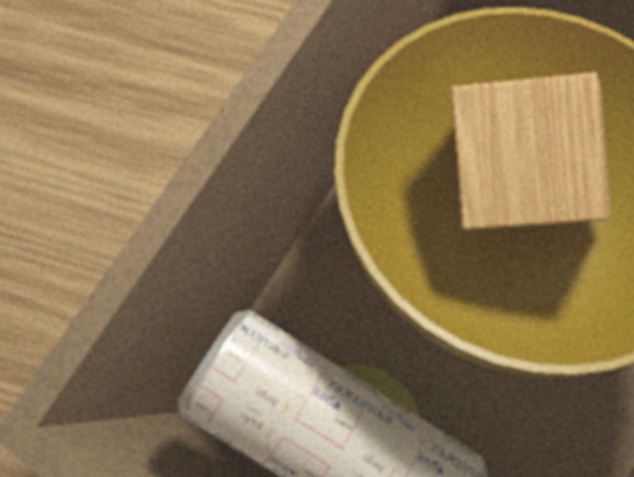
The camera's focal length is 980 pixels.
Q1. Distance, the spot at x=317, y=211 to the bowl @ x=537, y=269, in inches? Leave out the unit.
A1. 6.9

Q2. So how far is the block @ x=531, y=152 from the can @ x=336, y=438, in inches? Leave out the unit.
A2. 5.7

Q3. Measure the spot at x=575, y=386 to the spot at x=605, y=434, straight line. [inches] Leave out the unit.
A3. 1.2

